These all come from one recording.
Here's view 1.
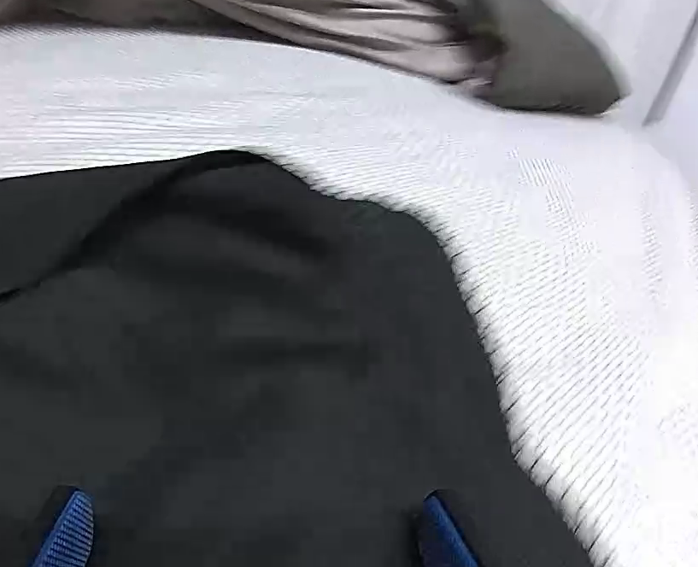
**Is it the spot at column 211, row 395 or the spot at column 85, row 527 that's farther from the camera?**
the spot at column 211, row 395

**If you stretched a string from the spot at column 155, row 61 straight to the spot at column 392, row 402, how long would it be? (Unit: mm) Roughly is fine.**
approximately 462 mm

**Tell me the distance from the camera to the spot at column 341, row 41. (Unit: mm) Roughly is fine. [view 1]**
approximately 638 mm

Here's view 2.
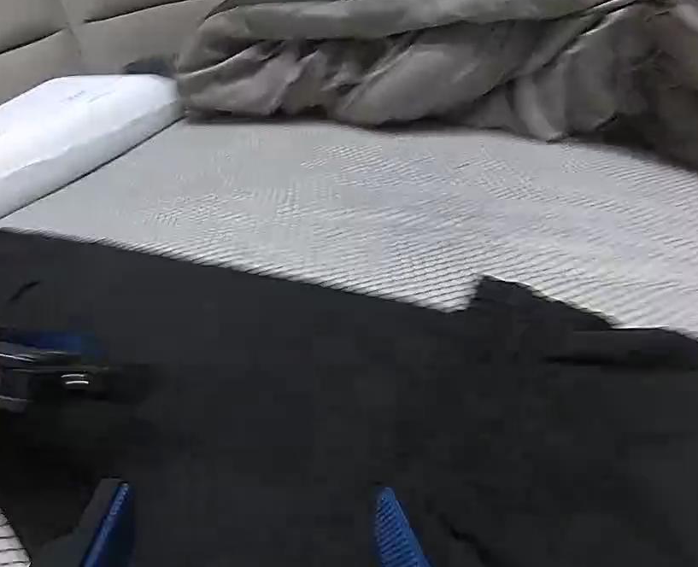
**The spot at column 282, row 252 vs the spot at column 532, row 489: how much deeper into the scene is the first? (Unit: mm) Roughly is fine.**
approximately 254 mm

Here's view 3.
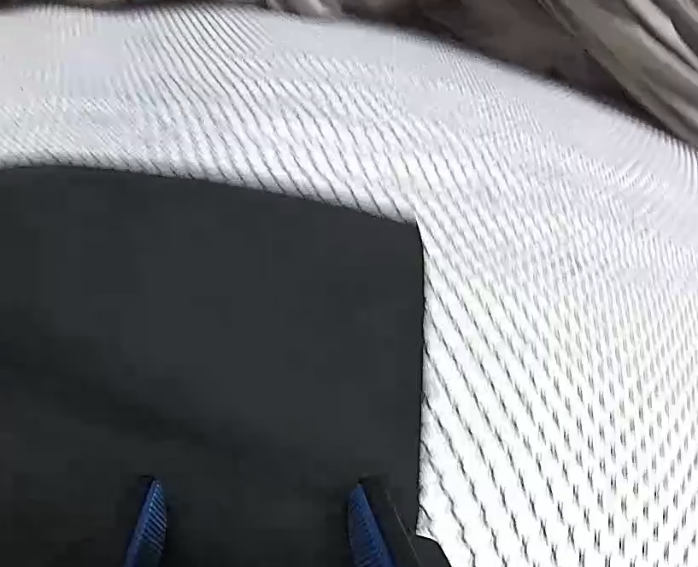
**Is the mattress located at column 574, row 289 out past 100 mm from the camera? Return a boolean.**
true

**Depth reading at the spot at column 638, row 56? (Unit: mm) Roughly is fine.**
approximately 536 mm

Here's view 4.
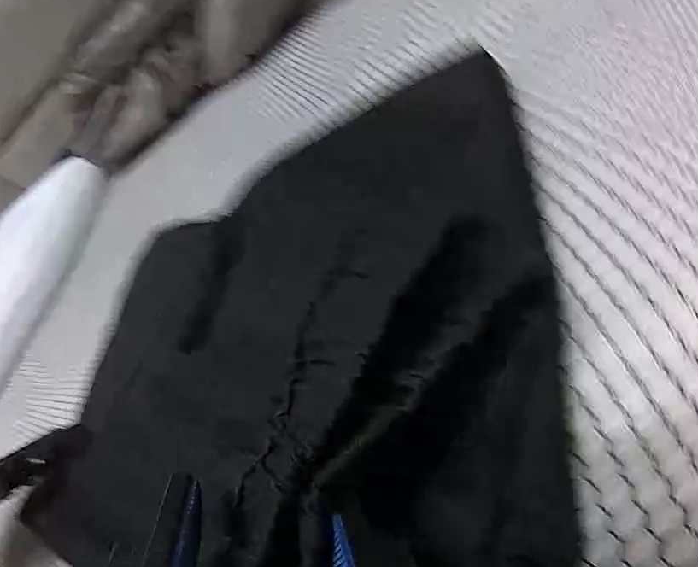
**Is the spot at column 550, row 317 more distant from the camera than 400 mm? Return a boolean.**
false

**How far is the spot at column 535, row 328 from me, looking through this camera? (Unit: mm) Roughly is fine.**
approximately 175 mm

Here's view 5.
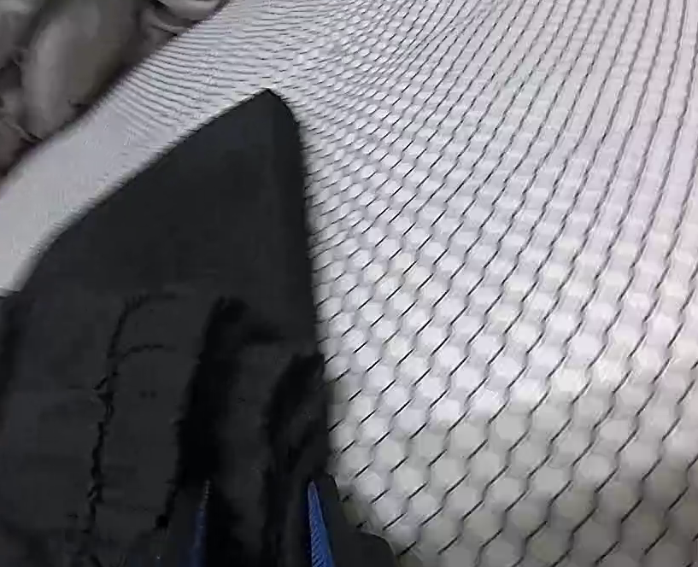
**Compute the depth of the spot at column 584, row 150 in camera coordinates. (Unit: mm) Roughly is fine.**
approximately 175 mm

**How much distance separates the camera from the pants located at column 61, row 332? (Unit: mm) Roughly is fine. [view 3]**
approximately 162 mm

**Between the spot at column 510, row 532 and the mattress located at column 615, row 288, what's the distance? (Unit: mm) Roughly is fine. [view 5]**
approximately 74 mm

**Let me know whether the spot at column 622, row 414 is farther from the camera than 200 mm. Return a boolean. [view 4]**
false

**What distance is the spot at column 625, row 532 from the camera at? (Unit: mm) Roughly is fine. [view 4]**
approximately 120 mm

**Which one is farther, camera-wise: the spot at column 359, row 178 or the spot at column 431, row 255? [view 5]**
the spot at column 359, row 178

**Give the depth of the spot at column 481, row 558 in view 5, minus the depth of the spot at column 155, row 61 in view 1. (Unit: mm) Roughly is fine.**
-361 mm

